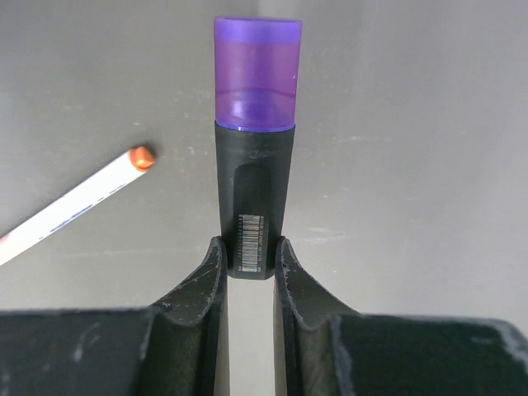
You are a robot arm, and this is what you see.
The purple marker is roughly 2.6 cm across.
